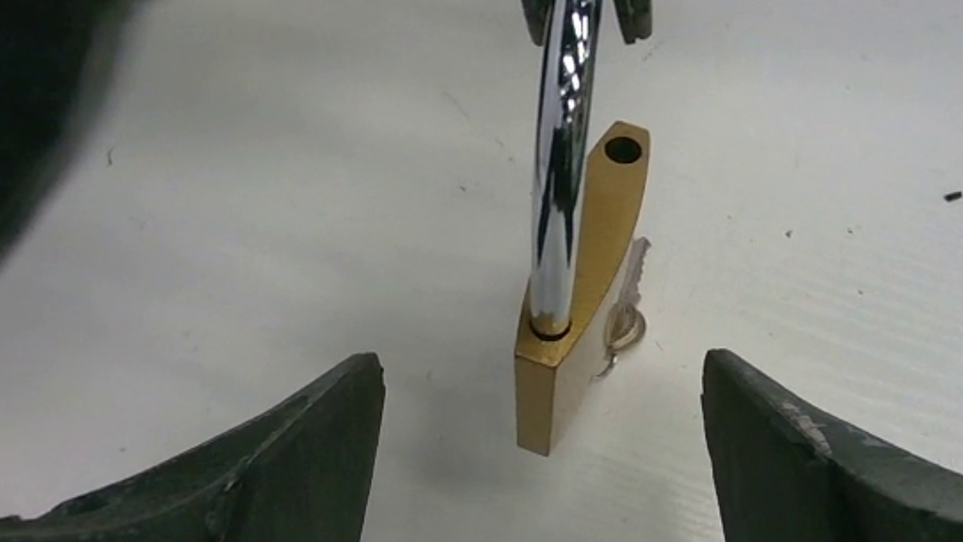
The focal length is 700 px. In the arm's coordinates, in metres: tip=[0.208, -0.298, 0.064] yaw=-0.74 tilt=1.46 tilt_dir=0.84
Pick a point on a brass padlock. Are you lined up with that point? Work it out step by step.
Brass padlock: at (580, 320)
Going straight down, the gripper lands at: (541, 365)
Error right in the image ≈ 0.009 m
Error up in the image ≈ 0.004 m
Image right, in the arm's axes = (cos(yaw), sin(yaw)) = (cos(-0.74), sin(-0.74)) = (0.738, -0.674)
Image up, in the arm's axes = (-sin(yaw), cos(yaw)) = (0.674, 0.738)
Move = error right × image right + error up × image up = 0.009 × (0.738, -0.674) + 0.004 × (0.674, 0.738) = (0.009, -0.003) m
New position = tip + move = (0.208, -0.298) + (0.009, -0.003) = (0.217, -0.301) m
Distance to move = √(0.009² + (-0.003)²) = 0.009 m
Lined up (within 0.02 m)? 0.009 < 0.02, so yes
